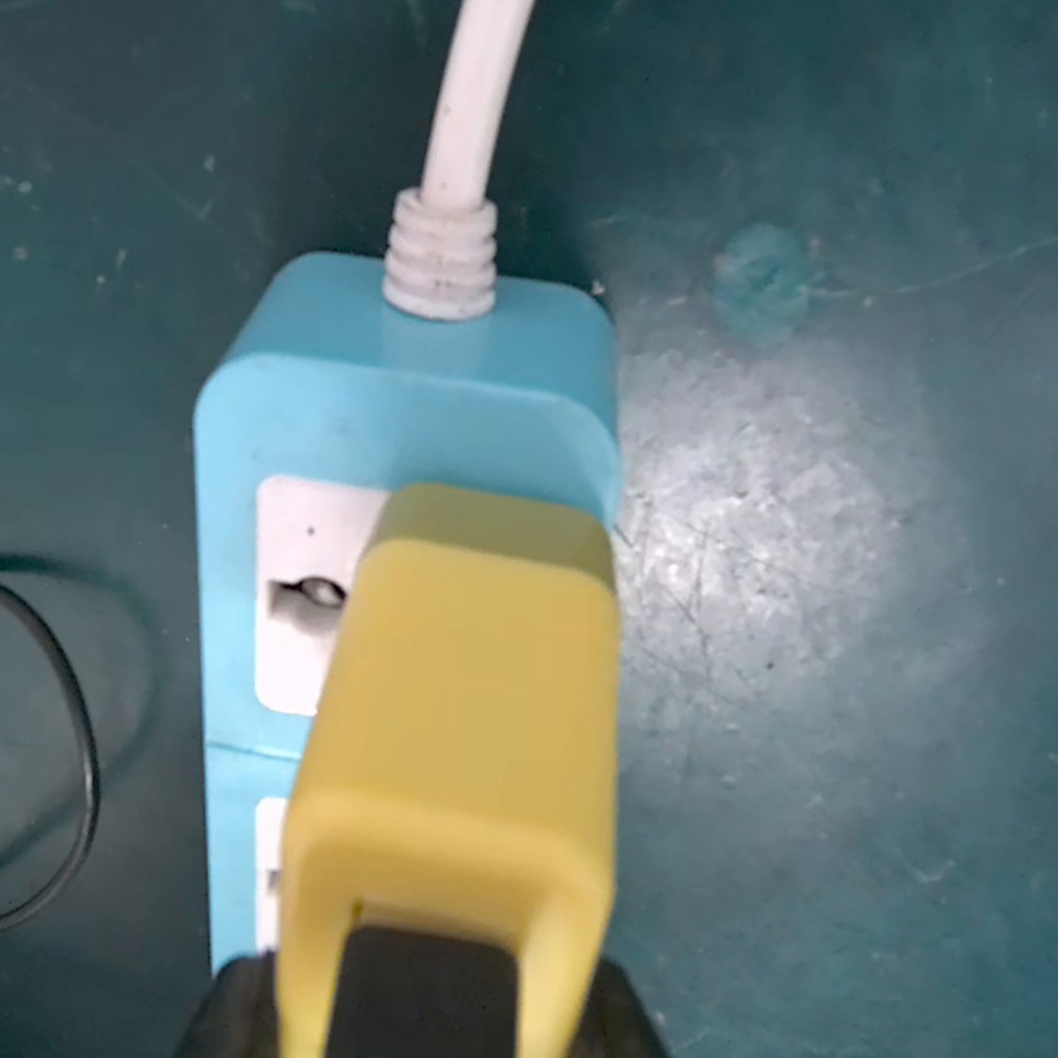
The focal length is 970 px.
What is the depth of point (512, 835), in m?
0.07
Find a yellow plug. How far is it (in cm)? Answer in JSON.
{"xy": [449, 826], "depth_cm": 7.5}
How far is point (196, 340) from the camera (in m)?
0.14
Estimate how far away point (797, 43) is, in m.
0.11
